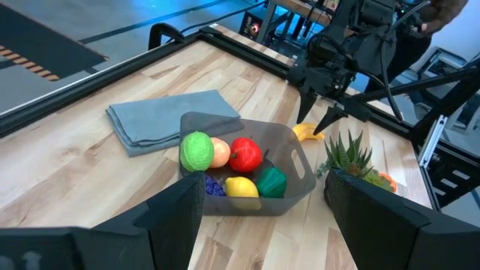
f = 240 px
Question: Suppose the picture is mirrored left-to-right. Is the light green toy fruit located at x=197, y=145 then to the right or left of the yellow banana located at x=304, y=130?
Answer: Right.

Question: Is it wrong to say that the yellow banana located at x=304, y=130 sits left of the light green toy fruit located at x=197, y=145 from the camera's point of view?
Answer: Yes.

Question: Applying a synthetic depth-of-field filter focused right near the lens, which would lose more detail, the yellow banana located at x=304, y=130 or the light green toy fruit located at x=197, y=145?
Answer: The yellow banana.

